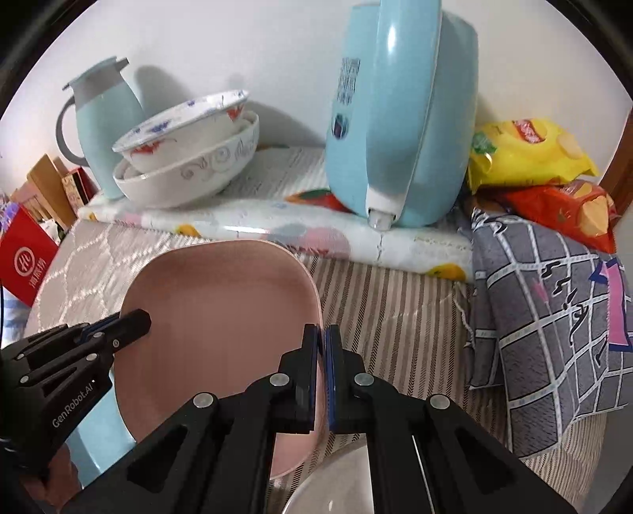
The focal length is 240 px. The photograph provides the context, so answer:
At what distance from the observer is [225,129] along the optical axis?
0.691 ft

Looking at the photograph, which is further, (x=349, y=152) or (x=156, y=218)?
(x=156, y=218)

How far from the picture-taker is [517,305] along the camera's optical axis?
0.118m

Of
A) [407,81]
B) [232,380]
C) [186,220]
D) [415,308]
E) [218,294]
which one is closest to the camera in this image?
[407,81]

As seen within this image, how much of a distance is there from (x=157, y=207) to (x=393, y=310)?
0.860 ft

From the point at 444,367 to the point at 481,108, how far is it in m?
0.314

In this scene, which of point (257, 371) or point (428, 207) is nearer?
point (257, 371)

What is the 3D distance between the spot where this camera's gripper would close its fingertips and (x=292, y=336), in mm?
26

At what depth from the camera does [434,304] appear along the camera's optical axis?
0.614 ft

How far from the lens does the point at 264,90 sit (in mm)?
265

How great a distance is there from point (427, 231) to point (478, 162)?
4.02 inches

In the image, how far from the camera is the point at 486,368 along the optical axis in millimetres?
136

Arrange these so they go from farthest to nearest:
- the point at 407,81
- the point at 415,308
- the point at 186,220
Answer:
the point at 186,220 → the point at 415,308 → the point at 407,81

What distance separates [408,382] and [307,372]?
108mm

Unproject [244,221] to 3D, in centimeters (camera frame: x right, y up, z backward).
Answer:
(-6.9, 4.3, -20.8)

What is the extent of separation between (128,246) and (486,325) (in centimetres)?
38.2

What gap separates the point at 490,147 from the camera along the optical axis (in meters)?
0.185

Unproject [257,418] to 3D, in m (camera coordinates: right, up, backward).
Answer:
(-0.019, -0.043, -0.060)

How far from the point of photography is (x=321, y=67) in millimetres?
228

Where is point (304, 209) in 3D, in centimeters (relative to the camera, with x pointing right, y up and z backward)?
(-1.6, 5.6, -22.3)

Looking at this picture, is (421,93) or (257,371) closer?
(421,93)

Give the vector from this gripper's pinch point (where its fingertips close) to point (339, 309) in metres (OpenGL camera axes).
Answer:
(0.013, 0.005, -0.060)

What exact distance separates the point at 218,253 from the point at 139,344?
9.3 cm

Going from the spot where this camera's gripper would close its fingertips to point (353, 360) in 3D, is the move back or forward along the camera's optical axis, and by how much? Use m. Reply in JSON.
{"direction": "back", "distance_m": 0.036}

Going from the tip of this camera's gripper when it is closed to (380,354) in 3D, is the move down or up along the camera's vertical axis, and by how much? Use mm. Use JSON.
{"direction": "down", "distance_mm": 27}

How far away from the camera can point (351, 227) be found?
0.638 ft

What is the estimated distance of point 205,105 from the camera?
0.266 m
